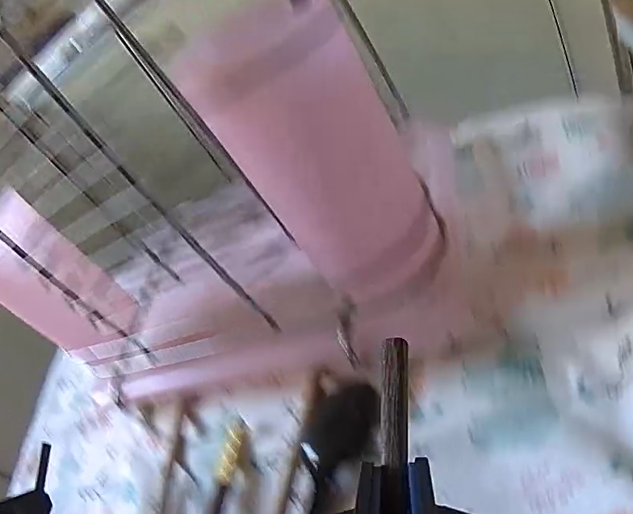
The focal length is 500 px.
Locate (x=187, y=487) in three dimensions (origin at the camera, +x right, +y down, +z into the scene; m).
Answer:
(-0.076, 0.125, 0.252)

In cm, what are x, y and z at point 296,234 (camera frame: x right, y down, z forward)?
(-0.8, -0.9, 20.2)

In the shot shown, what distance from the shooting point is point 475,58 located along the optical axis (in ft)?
2.919

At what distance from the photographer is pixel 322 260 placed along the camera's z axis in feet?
0.680

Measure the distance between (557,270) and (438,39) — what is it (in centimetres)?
79.9

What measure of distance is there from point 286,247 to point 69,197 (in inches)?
44.69

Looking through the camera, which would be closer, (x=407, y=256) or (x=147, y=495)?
(x=407, y=256)

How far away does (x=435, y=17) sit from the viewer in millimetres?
848

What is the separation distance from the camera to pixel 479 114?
38.35 inches

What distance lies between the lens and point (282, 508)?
8.32 inches

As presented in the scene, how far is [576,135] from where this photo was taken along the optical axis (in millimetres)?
264

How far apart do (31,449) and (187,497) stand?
0.237m

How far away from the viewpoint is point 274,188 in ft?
0.596

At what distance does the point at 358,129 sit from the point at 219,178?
3.441 feet

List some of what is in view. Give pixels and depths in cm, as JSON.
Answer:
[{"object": "black-headed utensil", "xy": [343, 425], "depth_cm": 21.7}]

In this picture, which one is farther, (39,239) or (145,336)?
(145,336)

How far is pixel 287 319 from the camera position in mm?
244

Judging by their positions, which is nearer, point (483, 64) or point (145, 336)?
point (145, 336)
